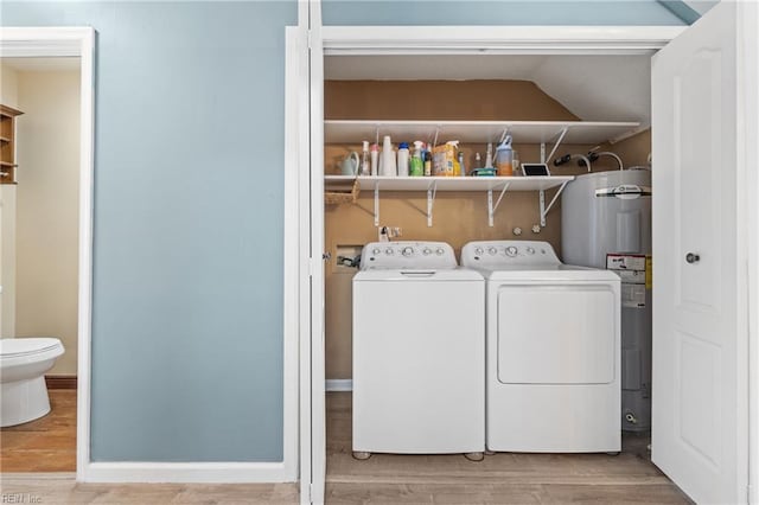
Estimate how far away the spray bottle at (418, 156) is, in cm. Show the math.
Opposite edges: (417, 140), (417, 176)
Real span ~ 22.0 cm
Span in pixels = 176 - 140 = 36 px
Focal length ~ 420 px
Distance from the camera = focal length * real span / span in pixels = 420 * 22.0 / 36 = 256.7 cm
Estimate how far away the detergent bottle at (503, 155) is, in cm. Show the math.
Opposite edges: (505, 135), (505, 176)
Real span ~ 25.4 cm
Span in pixels = 176 - 135 = 41 px
Distance from the camera = focal length * real span / span in pixels = 420 * 25.4 / 41 = 260.2 cm
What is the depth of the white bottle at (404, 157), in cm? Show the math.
Opposite edges: (403, 142), (404, 176)
Real span ~ 20.8 cm
Span in pixels = sqrt((404 - 403)**2 + (176 - 142)**2) = 34 px
Distance from the camera = focal length * real span / span in pixels = 420 * 20.8 / 34 = 256.9 cm
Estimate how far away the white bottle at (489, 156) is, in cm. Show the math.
Opposite edges: (490, 142), (488, 168)
Real span ~ 17.1 cm
Span in pixels = sqrt((490 - 488)**2 + (168 - 142)**2) = 26 px
Distance from the camera = focal length * real span / span in pixels = 420 * 17.1 / 26 = 276.2 cm
